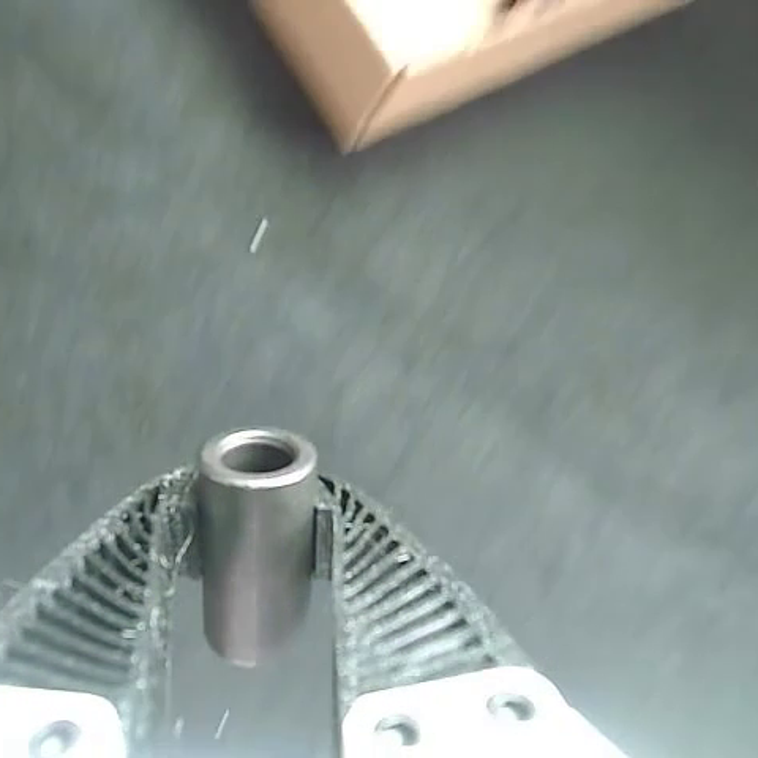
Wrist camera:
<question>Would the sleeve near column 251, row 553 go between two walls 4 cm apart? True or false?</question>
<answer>True</answer>
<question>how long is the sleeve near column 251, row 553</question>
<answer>~4.2 cm</answer>
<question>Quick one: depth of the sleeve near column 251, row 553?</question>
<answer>~11.7 cm</answer>
